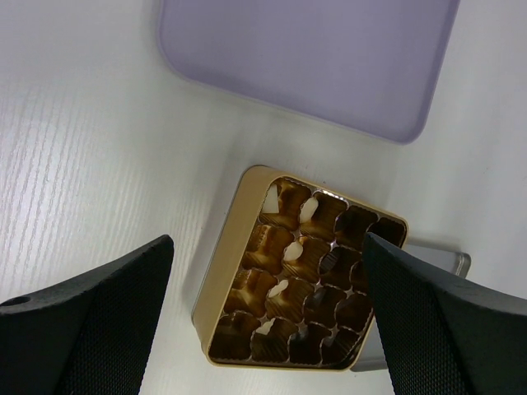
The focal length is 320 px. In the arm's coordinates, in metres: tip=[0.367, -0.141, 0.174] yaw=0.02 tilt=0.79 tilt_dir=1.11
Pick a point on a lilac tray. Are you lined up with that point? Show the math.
Lilac tray: pixel (352, 63)
Spot straight below the gripper: (191, 188)
Error right in the image ≈ 0.169 m
Error up in the image ≈ 0.118 m
Image right, in the arm's axes = (cos(yaw), sin(yaw)) = (cos(0.02), sin(0.02)) = (1.000, 0.020)
Image up, in the arm's axes = (-sin(yaw), cos(yaw)) = (-0.020, 1.000)
Move = error right × image right + error up × image up = 0.169 × (1.000, 0.020) + 0.118 × (-0.020, 1.000) = (0.167, 0.121) m
Goal = tip + move = (0.367, -0.141) + (0.167, 0.121) = (0.534, -0.020) m
Length of the move = √(0.167² + 0.121²) = 0.206 m
Lined up (within 0.02 m)? 0.206 ≥ 0.02, so no
